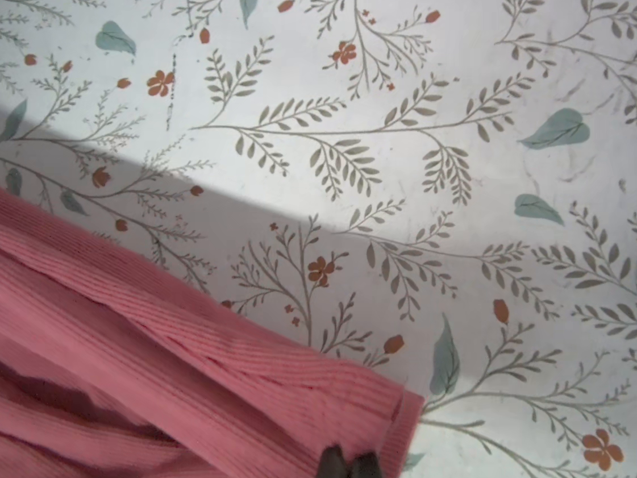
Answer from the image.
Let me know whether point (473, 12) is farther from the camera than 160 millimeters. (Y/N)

Y

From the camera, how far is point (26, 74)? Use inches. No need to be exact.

10 inches

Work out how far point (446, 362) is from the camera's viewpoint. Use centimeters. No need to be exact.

16 centimeters

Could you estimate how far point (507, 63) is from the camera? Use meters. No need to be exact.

0.19 meters

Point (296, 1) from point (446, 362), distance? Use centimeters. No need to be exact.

20 centimeters

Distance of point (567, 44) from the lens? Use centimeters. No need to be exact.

19 centimeters

